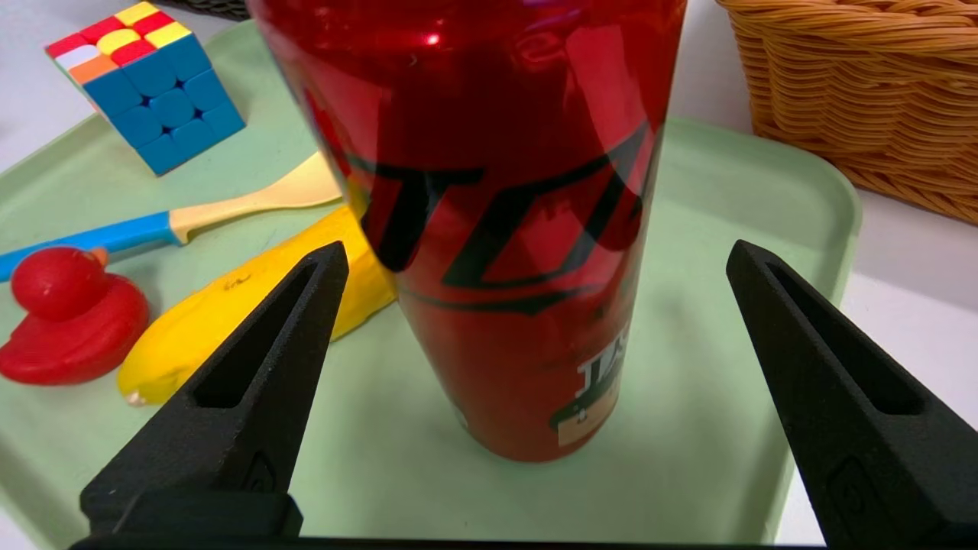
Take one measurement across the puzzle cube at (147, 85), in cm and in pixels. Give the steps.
True size ≈ 5.5 cm
Edge pixels: (101, 112), (205, 52)
Apparent size = √((205 - 101)² + (112 - 52)²) = 120 px
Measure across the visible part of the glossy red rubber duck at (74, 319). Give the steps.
True size ≈ 5.0 cm
Edge pixels: (70, 384), (80, 250)
Apparent size = √((80 - 70)² + (384 - 250)²) = 134 px
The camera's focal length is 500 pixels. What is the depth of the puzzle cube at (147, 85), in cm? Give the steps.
Depth = focal length × true size / apparent size = 500 × 5.5 / 120 = 22.9 cm
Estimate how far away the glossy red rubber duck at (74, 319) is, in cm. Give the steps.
Depth = focal length × true size / apparent size = 500 × 5.0 / 134 = 18.7 cm
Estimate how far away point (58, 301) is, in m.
0.175
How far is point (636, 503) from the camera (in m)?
0.150
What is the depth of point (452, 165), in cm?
6.3
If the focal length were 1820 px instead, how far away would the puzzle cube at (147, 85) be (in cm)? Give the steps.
Depth = focal length × true size / apparent size = 1820 × 5.5 / 120 = 83.4 cm
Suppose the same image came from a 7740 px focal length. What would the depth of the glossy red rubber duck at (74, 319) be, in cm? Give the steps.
Depth = focal length × true size / apparent size = 7740 × 5.0 / 134 = 288.8 cm
